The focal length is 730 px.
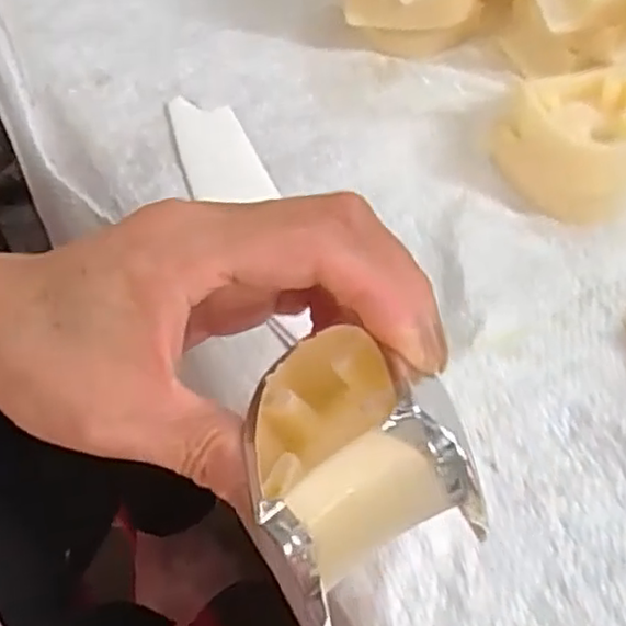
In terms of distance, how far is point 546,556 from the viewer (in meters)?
0.258

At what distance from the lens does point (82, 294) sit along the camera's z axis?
18.2 cm

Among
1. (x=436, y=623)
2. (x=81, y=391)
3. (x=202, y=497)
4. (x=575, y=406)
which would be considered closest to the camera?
(x=81, y=391)

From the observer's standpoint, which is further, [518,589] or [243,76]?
[243,76]

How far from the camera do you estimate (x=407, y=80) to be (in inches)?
13.15

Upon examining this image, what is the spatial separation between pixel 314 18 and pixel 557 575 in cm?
25.7

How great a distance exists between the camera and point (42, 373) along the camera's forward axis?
187mm

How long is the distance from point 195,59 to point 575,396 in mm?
221

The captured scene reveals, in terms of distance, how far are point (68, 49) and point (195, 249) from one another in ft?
0.696

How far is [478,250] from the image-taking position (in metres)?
0.300

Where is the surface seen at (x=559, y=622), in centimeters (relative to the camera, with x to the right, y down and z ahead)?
(7.9, 9.9, 25.1)

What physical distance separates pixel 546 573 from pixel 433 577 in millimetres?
38

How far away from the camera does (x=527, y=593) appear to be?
0.254 m

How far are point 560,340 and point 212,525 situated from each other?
49.1 cm

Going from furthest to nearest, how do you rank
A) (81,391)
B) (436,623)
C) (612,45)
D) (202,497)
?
1. (202,497)
2. (612,45)
3. (436,623)
4. (81,391)

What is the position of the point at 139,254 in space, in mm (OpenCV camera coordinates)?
(-42, -14, 176)

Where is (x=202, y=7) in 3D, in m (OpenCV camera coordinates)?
(-0.055, -0.153, 0.350)

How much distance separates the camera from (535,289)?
0.294 meters

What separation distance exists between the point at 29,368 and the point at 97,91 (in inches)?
7.37

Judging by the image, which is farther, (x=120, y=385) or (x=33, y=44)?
(x=33, y=44)

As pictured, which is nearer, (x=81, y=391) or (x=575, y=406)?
(x=81, y=391)

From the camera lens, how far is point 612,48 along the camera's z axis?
317mm

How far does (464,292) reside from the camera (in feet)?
0.956
